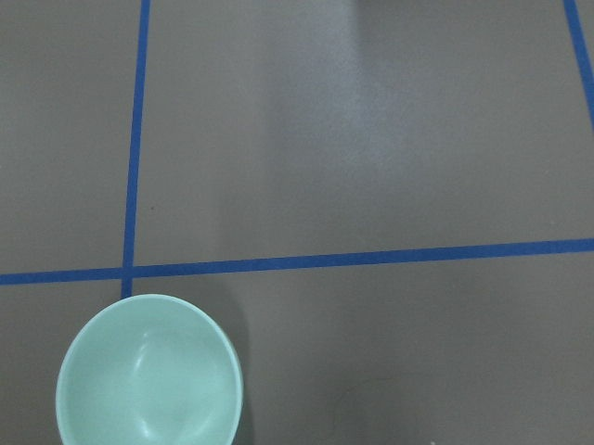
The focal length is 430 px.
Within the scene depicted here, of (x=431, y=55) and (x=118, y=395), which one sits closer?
(x=118, y=395)

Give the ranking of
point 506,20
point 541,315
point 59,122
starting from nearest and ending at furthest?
1. point 541,315
2. point 506,20
3. point 59,122

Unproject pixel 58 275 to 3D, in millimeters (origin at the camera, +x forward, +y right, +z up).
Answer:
(384, -215, -49)

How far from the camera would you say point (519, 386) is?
1.026ft

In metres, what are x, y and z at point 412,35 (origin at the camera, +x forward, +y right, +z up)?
(0.388, 0.105, 0.168)

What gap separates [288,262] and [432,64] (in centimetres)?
21.7

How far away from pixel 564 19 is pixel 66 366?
496 mm

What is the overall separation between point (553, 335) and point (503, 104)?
0.623 feet

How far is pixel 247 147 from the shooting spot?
38.6 cm

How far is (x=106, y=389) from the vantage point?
0.337m

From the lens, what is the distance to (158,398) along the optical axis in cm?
34.3

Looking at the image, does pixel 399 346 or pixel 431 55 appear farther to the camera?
pixel 431 55

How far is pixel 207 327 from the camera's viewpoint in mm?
311

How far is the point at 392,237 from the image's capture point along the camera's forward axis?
1.149 ft

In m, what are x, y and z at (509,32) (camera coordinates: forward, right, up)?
(0.376, 0.186, 0.166)

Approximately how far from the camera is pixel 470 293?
1.090 ft

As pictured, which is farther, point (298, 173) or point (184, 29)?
point (184, 29)

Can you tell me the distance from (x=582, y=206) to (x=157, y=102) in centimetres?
38.0

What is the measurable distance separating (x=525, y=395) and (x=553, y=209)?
0.144 m

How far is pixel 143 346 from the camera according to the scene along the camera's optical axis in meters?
0.350

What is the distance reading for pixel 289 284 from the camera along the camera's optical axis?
35.3 centimetres

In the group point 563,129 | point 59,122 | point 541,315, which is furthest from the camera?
point 59,122

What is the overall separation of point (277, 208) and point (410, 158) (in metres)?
0.121
